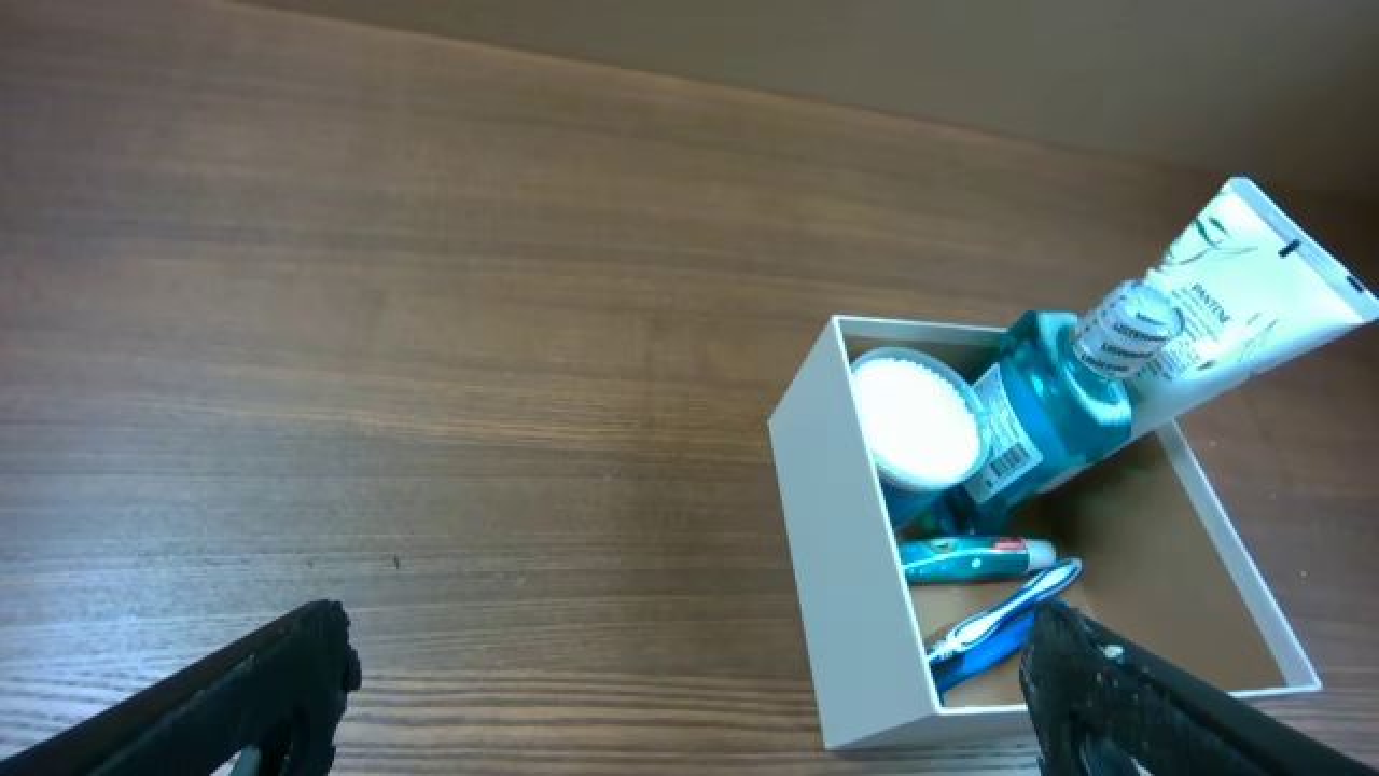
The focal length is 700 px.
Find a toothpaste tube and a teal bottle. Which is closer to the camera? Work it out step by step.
Toothpaste tube: pixel (1265, 298), depth ~ 29.1 cm
Teal bottle: pixel (1050, 389), depth ~ 32.3 cm
Comparison: 29.1 < 32.3
Answer: toothpaste tube
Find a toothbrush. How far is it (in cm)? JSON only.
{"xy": [1056, 578], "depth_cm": 38.2}
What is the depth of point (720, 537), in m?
0.379
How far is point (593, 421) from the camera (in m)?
0.401
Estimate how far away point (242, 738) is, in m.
0.073
